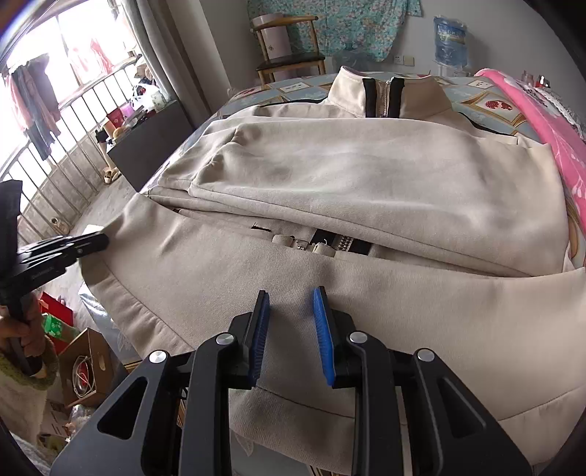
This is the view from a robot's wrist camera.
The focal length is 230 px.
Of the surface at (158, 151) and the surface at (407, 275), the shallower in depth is the surface at (407, 275).
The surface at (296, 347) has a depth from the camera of 11.0 centimeters.
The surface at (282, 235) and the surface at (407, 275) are 9.0 centimeters apart.
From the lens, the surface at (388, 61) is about 121.1 centimeters away.
